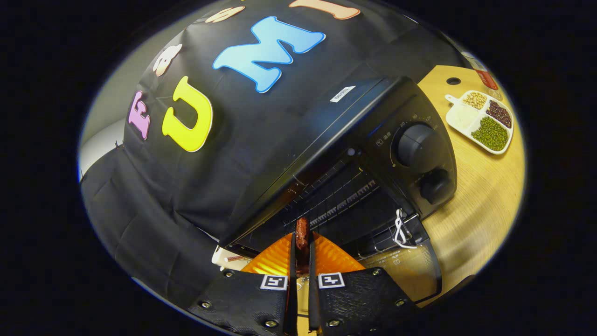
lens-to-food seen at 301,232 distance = 122 mm.
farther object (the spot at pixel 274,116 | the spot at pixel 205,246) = The spot at pixel 205,246.
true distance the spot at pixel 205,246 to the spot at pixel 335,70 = 1207 mm.
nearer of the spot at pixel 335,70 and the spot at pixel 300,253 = The spot at pixel 300,253.
